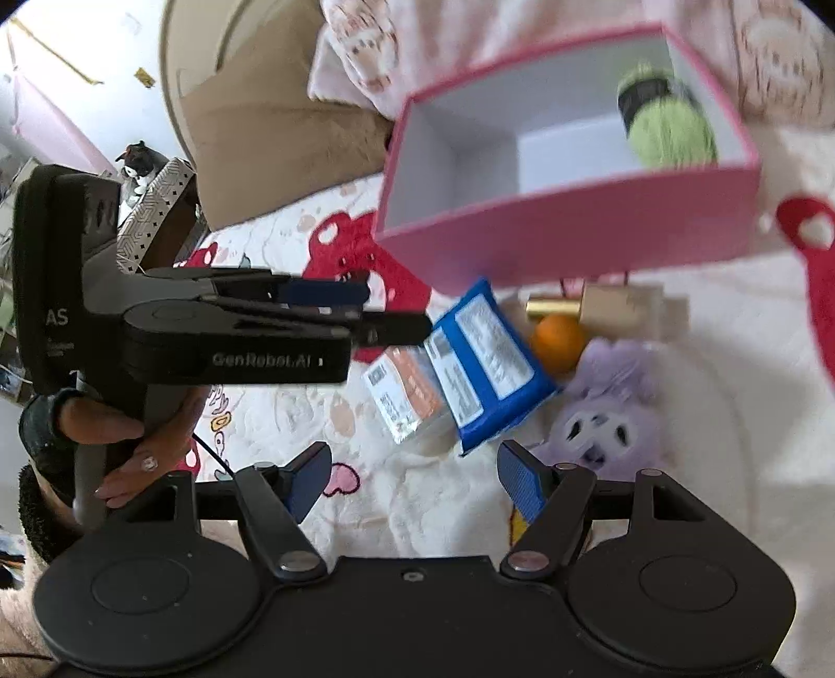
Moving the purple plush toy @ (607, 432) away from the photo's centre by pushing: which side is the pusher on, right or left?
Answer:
left
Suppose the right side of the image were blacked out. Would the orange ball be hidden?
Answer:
yes
